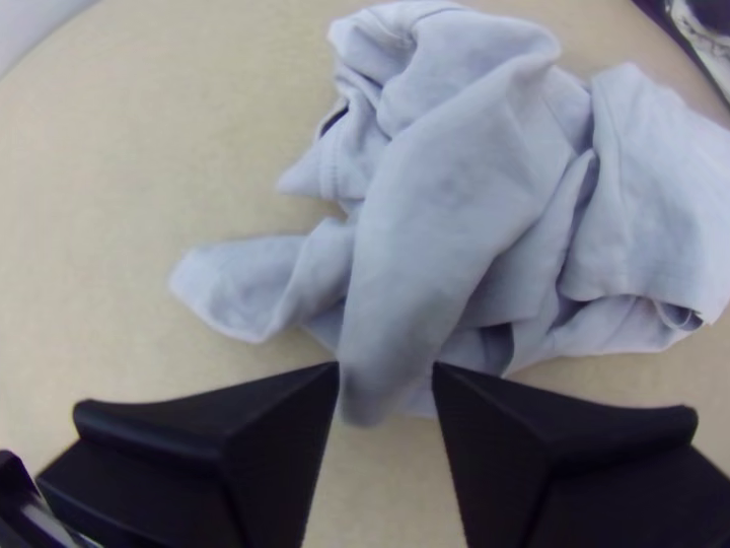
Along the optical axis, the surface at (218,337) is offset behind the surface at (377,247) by 2.4 inches.
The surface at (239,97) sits 7.6 inches from the camera.
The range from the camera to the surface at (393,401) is 4.8 inches.
